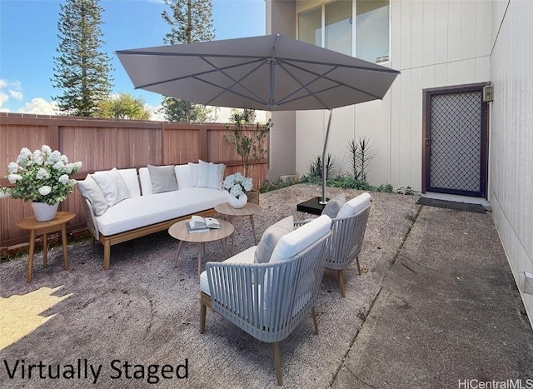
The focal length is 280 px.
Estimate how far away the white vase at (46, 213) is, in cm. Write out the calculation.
Opposite edges: (31, 205), (58, 205)
True size ≈ 31.9 cm
Apparent size = 58 − 31 = 27 px
Distance from the camera = focal length × true size ÷ apparent size = 280 × 31.9 ÷ 27 = 330.8 cm
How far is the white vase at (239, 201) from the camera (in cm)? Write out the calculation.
Opposite edges: (227, 200), (247, 200)
True size ≈ 30.0 cm
Apparent size = 247 − 227 = 20 px
Distance from the camera = focal length × true size ÷ apparent size = 280 × 30.0 ÷ 20 = 420.0 cm
